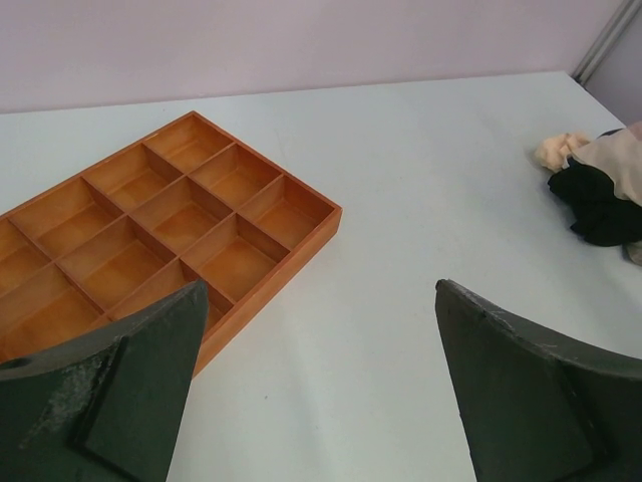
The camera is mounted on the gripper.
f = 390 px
- the spot at (33, 333) or the spot at (450, 106) nearer to camera
- the spot at (33, 333)
- How far is the spot at (382, 169) from where the picture was taken?
- about 23.3 inches
- How far does the spot at (198, 403) lie from the point of view of this shot?
- about 14.6 inches
- What's the straight distance from the spot at (304, 142) over to the spot at (365, 20)?
- about 8.9 inches
